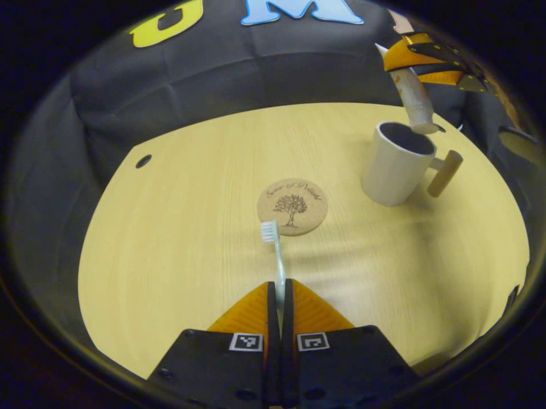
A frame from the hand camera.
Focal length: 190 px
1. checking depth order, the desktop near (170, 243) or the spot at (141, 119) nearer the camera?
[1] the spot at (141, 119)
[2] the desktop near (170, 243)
2
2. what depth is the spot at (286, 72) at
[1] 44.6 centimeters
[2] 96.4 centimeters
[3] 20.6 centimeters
1
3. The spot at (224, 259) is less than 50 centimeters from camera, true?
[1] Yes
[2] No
1
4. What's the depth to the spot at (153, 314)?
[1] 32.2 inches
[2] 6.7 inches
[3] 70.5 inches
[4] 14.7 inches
2
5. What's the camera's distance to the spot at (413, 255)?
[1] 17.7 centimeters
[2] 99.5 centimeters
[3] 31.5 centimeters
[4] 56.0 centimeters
1
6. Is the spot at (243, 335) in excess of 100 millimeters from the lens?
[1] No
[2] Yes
1
